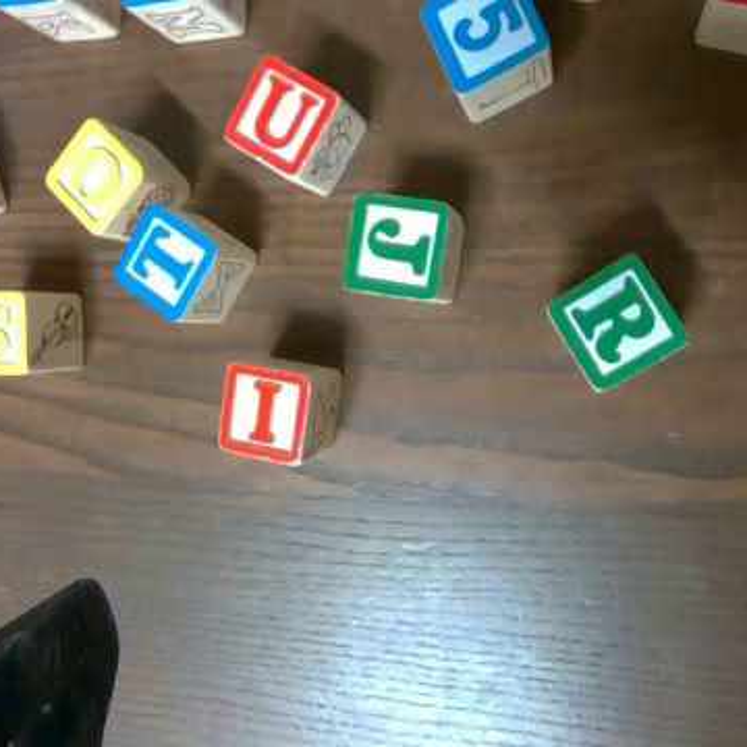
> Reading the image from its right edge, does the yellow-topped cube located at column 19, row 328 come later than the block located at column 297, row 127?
yes
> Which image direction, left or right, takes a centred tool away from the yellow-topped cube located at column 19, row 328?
right
